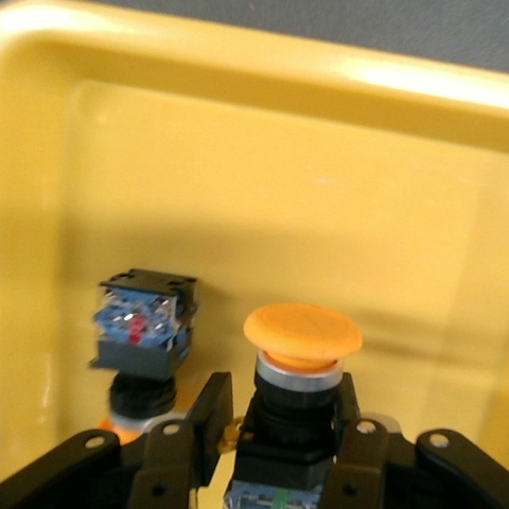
Query: If you measured the orange-capped button near (302, 331) with a tape, what would you get along its longest side? Give it in cm. Roughly is fine. Leave out the unit.
Result: 4
Query: From the camera, how far is the orange-capped button near (302, 331)? Give it in cm. Roughly is fine. Leave out the unit.
Result: 13
Query: What's the spatial distance between the orange-capped button near (302, 331) and the yellow tray near (455, 190)? Give it in cm. Roughly is fine. Leave out the unit.
Result: 10
